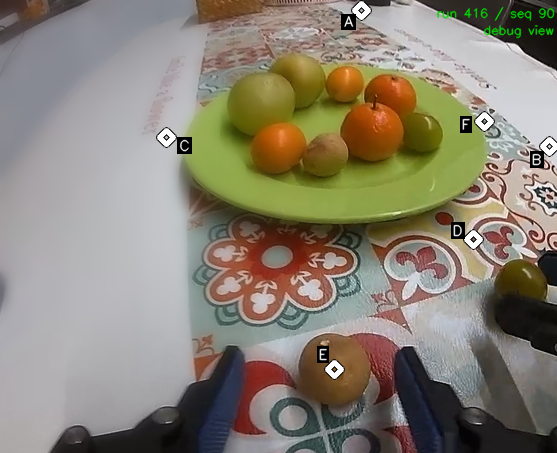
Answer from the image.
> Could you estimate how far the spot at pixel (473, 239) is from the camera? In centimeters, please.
About 16.1 cm.
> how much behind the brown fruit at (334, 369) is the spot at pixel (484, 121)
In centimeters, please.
Approximately 14.4 cm.
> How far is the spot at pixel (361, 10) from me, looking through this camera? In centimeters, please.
Depth: 63.7 cm.
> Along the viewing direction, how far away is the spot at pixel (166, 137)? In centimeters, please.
About 28.1 cm from the camera.
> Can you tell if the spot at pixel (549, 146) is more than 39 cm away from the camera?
no
